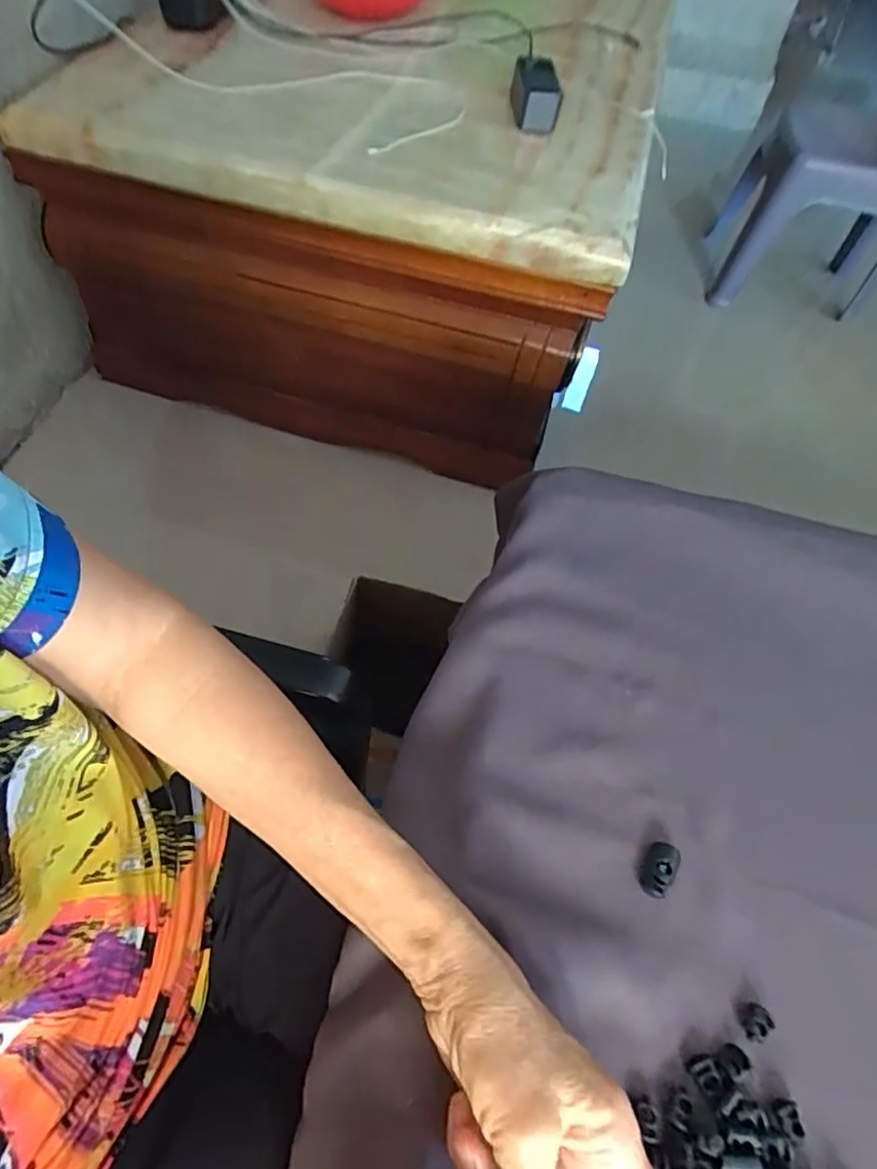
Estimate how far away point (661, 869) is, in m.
0.329
